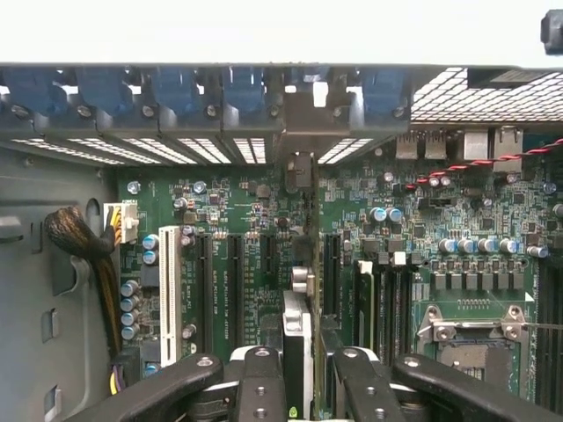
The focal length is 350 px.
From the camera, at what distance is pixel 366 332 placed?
219 mm

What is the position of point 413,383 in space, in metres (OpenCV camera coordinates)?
(0.036, 0.046, 0.094)

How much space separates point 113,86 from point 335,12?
6.7cm

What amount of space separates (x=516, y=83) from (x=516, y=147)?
12.4 cm

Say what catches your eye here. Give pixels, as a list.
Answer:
- gpu (297,338)

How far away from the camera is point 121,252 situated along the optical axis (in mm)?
220

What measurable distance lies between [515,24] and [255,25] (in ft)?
0.181

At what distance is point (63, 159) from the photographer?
16.7 cm

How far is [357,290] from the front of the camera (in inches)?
8.62

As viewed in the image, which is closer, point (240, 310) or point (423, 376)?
point (423, 376)

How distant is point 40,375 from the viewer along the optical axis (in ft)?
0.515

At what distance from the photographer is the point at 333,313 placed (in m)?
0.220

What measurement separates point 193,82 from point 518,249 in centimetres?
23.0

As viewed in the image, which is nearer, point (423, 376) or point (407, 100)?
point (423, 376)

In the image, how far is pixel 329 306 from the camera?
221 mm

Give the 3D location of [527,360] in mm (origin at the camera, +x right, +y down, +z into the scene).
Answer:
(165, 98, 229)

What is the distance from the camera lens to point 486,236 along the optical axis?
0.227 metres

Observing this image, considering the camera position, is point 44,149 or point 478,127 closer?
point 44,149
